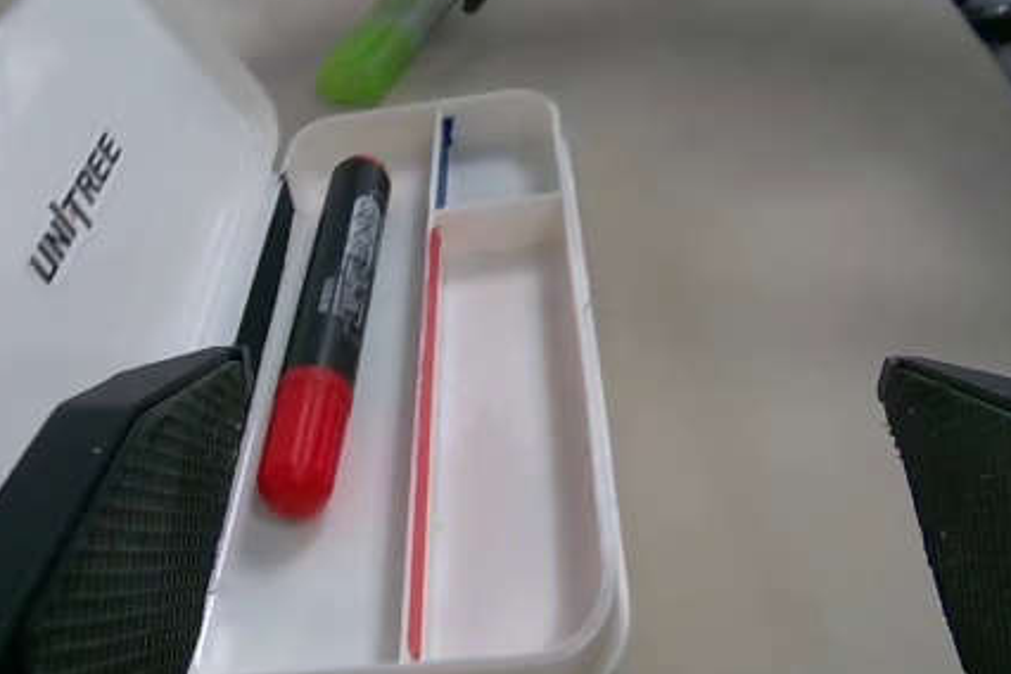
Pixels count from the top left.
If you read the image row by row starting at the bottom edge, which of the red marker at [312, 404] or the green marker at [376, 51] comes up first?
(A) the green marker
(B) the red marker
(B) the red marker
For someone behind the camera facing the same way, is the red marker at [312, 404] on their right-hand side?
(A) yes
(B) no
(B) no
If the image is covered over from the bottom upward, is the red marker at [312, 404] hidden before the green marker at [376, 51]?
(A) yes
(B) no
(A) yes
